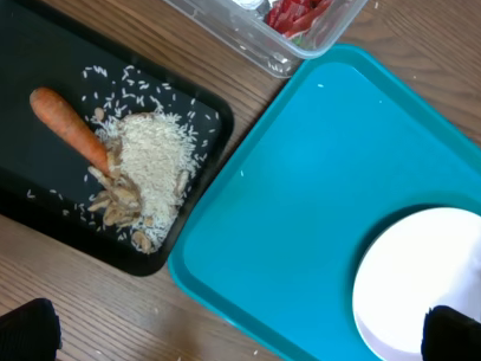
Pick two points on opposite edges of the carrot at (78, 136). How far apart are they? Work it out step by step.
Actual size: about 9.1 cm
Edge pixels: (33, 91), (107, 165)
Apparent size = sqrt((107 - 33)^2 + (165 - 91)^2) = 105 px
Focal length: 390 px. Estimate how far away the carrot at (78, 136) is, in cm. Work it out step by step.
Depth = focal length * actual size / apparent size = 390 * 9.1 / 105 = 33.8 cm
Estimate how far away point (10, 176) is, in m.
0.375
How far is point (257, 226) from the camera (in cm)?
40.3
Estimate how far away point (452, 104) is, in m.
0.406
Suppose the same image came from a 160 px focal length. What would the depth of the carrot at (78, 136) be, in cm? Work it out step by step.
Depth = focal length * actual size / apparent size = 160 * 9.1 / 105 = 13.9 cm
